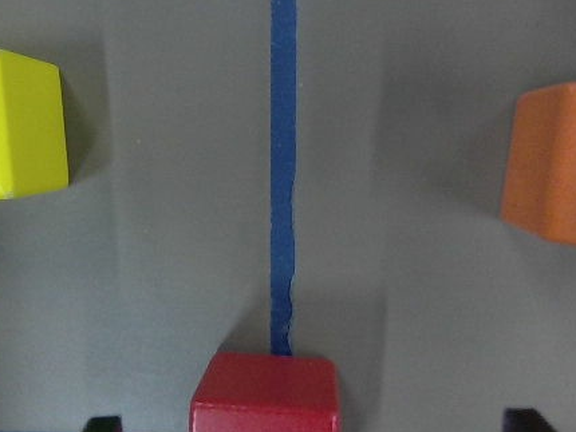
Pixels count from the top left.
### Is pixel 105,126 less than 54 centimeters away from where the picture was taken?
Yes

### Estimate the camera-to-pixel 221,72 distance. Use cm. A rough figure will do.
24 centimeters

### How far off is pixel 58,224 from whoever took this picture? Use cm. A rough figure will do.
25 centimeters

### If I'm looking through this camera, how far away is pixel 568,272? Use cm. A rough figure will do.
24 centimeters

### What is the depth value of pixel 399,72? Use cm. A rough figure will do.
24 centimeters

